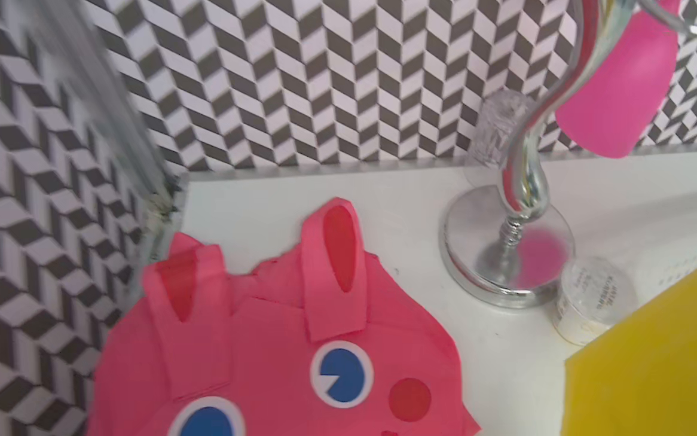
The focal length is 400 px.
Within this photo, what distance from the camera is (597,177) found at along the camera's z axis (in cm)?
49.1

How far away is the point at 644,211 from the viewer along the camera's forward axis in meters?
0.453

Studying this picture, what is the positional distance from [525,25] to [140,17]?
1.256 feet

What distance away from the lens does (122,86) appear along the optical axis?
0.460m

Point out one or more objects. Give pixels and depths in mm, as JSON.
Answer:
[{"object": "chrome stand", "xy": [511, 249], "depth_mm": 398}]

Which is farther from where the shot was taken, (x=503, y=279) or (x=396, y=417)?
(x=503, y=279)

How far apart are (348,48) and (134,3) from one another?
19.5 cm

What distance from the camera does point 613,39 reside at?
0.222m

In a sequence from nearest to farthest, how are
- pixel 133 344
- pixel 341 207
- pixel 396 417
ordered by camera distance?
pixel 396 417 → pixel 133 344 → pixel 341 207

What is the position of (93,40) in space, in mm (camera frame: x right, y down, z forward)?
(-227, -151, 421)

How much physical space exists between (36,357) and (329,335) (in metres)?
0.214

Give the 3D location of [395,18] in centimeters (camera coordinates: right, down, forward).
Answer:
(5.2, -19.2, 41.8)

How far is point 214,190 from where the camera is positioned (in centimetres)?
50.3

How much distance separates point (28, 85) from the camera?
359 mm

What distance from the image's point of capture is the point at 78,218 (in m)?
0.402

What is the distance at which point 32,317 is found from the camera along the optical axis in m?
0.344

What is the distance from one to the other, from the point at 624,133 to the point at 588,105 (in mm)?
42

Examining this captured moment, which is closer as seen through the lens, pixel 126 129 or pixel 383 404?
pixel 383 404
